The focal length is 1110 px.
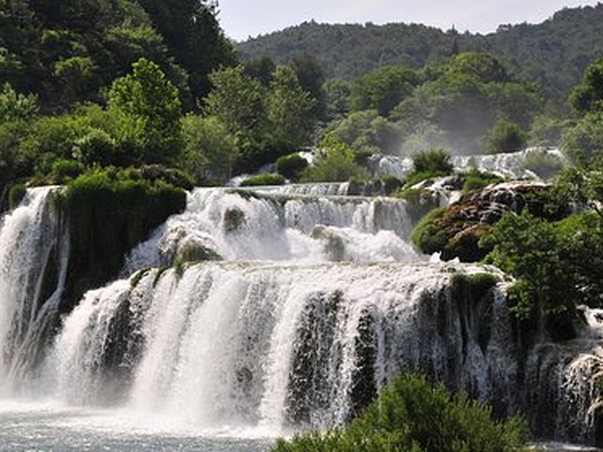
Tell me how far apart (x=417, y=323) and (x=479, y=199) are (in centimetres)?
1277

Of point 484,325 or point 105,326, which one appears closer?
point 484,325

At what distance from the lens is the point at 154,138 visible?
57.8m

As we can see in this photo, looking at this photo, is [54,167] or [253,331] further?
[54,167]

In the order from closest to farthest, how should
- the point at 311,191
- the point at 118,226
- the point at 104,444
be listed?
the point at 104,444
the point at 118,226
the point at 311,191

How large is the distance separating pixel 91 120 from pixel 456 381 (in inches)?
1417

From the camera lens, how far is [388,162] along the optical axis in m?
71.4

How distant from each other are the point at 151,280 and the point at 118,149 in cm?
1705

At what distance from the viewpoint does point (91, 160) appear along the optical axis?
167 ft

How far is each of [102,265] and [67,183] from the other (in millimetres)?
4781

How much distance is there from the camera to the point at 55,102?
78149 millimetres

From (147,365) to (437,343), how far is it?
10.2 m

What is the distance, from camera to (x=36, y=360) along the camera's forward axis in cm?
3992

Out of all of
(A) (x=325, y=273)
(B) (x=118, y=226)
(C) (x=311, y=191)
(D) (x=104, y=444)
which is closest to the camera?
(D) (x=104, y=444)

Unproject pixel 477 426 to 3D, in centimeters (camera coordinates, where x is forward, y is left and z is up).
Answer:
(1503, -237, -271)

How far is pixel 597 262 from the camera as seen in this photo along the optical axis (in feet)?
88.7

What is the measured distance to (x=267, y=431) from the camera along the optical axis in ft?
96.0

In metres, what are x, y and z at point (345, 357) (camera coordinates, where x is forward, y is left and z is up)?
(29.29, -1.15, -3.46)

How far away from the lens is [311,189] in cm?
5455

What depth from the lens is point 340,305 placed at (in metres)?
29.9

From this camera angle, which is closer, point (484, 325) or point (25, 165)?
point (484, 325)

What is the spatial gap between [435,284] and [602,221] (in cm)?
454

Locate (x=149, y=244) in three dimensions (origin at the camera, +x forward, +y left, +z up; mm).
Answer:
(43492, 5945, -728)
